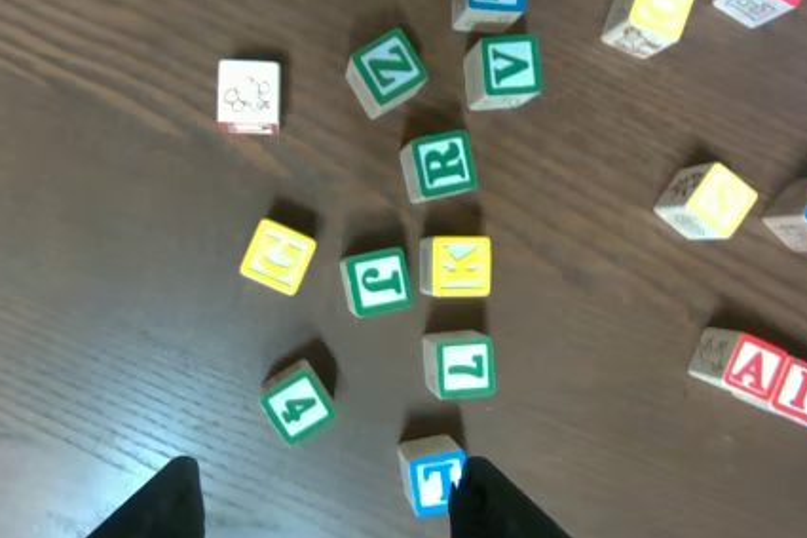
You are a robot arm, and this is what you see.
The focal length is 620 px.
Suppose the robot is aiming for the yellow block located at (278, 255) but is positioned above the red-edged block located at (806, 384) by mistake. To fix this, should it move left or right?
left
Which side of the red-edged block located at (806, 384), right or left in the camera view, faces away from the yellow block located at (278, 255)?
right
